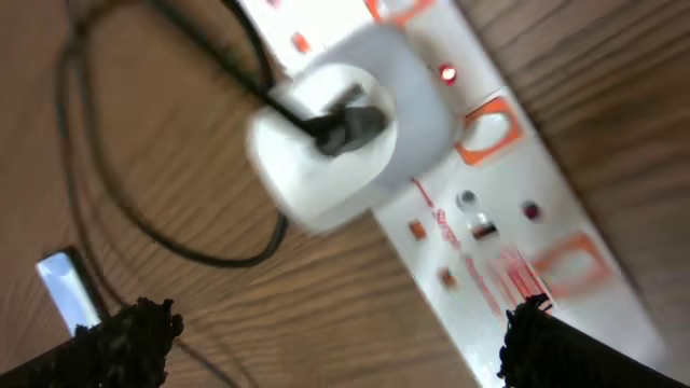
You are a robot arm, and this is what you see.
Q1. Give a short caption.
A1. Adapter plugged into a power strip

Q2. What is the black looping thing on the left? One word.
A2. Cable

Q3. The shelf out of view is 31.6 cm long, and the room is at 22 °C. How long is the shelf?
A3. 31.6 cm

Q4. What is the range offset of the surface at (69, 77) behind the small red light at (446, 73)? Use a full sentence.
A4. The additional distance from the camera to the surface at (69, 77), beyond the small red light at (446, 73), is 134 millimetres.

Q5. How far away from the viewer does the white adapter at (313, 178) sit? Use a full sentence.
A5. From the lens, the white adapter at (313, 178) is about 113 millimetres away.

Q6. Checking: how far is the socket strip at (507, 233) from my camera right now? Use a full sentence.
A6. The socket strip at (507, 233) has a depth from the camera of 122 millimetres.

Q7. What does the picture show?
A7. A white adapter with a black cable is plugged into a white power strip with orange markings, on a brown wood-grain surface, with dark gripper tips at the bottom corners.

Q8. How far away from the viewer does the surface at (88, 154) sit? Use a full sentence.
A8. Measured from the camera, the surface at (88, 154) is 267 millimetres away.

